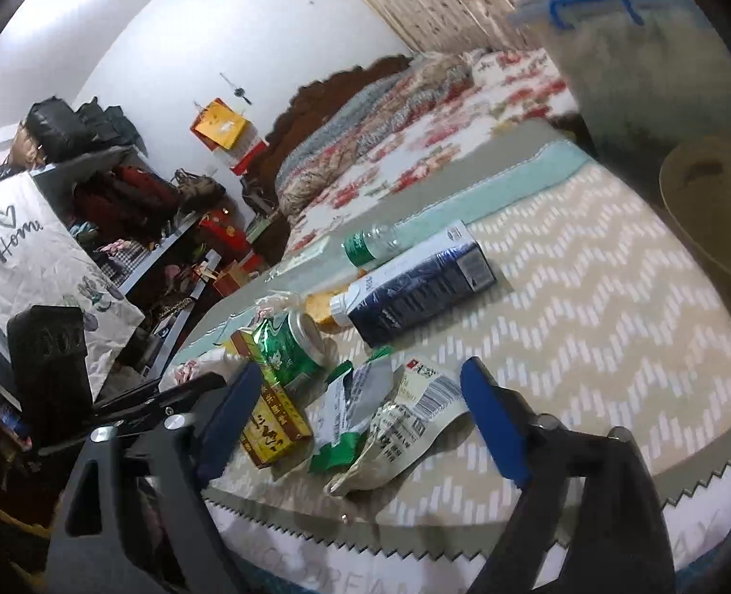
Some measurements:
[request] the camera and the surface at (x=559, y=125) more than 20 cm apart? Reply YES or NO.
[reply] YES
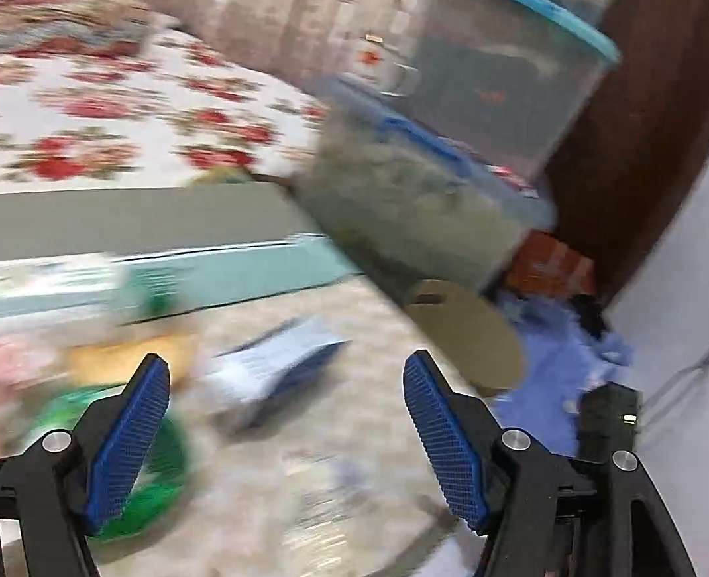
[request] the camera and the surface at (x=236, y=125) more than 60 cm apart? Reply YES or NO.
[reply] YES
